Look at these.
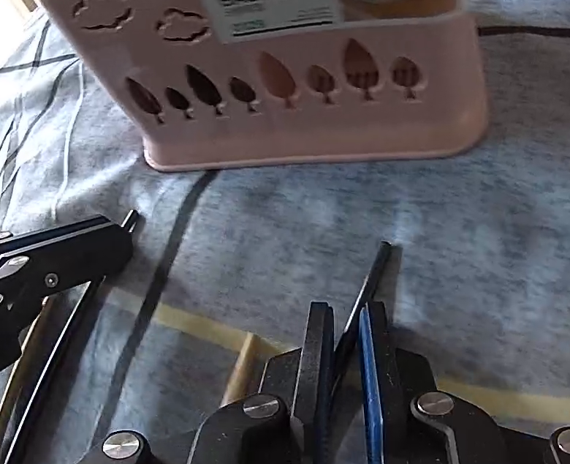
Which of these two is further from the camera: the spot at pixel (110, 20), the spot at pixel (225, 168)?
spot at pixel (225, 168)
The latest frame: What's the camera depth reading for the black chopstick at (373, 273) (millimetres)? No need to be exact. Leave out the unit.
133
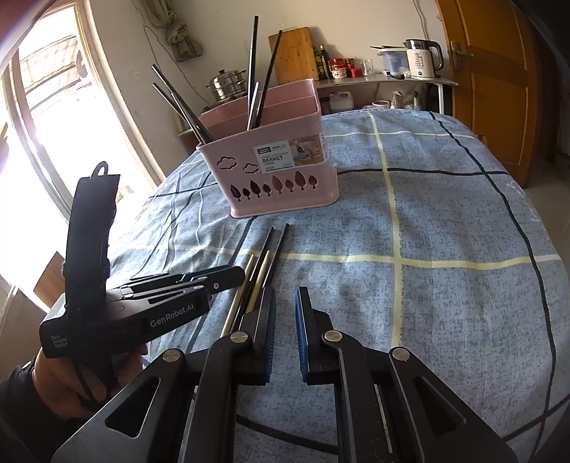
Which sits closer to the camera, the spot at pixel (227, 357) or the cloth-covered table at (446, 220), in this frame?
spot at pixel (227, 357)
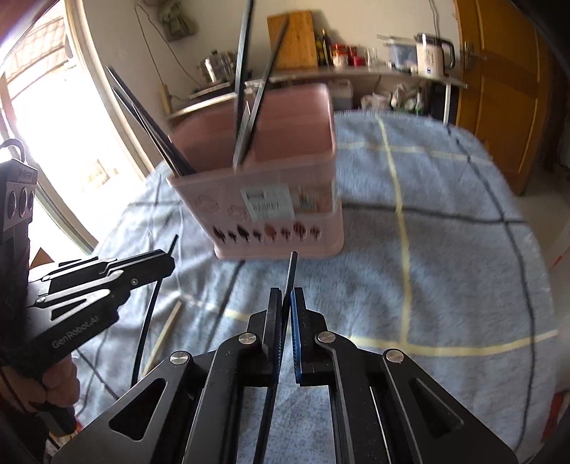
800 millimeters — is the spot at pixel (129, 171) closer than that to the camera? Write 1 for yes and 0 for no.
0
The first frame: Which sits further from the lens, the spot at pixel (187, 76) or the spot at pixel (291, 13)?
spot at pixel (187, 76)
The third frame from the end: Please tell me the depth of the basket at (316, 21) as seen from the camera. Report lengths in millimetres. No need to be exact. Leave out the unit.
116
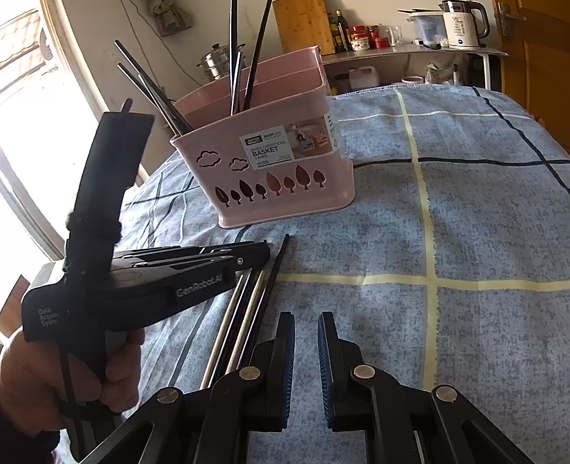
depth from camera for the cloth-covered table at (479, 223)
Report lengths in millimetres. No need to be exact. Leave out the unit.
165
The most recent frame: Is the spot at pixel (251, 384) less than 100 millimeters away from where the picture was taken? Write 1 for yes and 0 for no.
1
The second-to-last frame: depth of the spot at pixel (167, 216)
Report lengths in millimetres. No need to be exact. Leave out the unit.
327
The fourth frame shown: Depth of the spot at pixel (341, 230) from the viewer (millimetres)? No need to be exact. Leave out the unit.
214
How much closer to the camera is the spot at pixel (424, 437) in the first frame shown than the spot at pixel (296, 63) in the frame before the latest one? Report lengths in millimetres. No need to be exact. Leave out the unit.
1020
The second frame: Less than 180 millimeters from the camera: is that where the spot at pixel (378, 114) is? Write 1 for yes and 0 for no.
0
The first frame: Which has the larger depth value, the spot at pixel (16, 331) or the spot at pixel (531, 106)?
spot at pixel (531, 106)
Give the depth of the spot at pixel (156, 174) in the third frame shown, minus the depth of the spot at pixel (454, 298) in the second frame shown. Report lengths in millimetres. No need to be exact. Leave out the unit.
332
